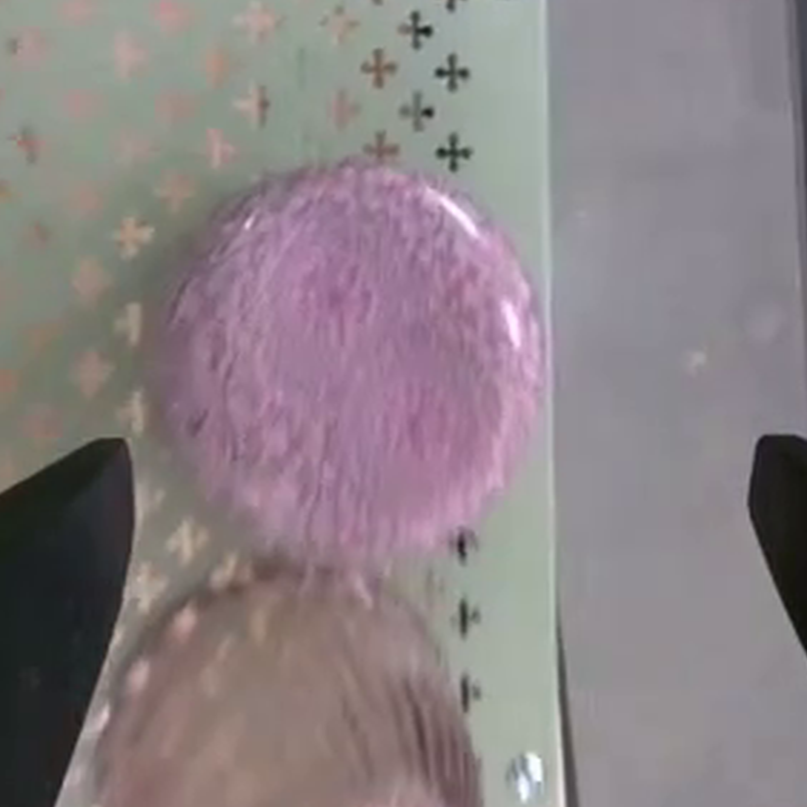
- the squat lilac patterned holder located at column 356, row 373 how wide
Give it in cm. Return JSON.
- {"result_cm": 6.0}
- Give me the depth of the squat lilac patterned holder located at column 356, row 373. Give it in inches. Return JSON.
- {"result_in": 5.6}
